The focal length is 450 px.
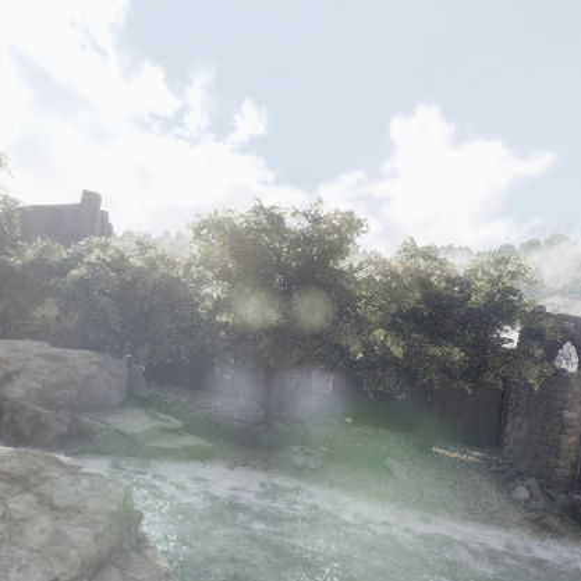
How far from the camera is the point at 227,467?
58.8 feet

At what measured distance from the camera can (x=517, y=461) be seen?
25.7 m

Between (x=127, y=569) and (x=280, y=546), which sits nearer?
(x=127, y=569)

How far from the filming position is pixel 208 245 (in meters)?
20.5

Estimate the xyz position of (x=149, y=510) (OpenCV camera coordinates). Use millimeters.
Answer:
(-4678, 7332, 13843)

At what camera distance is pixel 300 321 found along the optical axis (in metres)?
24.3

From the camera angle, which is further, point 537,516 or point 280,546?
point 537,516

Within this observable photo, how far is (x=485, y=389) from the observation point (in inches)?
1427

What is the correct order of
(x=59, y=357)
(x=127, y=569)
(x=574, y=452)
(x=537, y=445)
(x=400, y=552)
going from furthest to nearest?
(x=537, y=445) > (x=574, y=452) > (x=59, y=357) > (x=400, y=552) > (x=127, y=569)

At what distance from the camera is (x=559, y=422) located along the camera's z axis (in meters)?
22.5

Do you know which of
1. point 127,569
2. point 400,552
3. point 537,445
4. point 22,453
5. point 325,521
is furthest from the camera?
point 537,445

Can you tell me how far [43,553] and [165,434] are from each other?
1101 centimetres

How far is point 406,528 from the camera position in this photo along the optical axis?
16.0 meters

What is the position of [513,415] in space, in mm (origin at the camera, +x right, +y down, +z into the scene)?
(13817, 7929, 27306)

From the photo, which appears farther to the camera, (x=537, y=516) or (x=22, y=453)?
(x=537, y=516)

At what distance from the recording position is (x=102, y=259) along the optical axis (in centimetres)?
2346

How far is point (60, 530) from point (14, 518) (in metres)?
0.83

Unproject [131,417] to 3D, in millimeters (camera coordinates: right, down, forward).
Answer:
(-6859, 5526, 18461)

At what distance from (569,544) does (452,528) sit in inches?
211

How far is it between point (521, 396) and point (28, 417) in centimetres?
2620

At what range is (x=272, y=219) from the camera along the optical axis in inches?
958

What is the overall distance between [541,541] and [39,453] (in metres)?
19.0

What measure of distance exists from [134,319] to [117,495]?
15535 mm
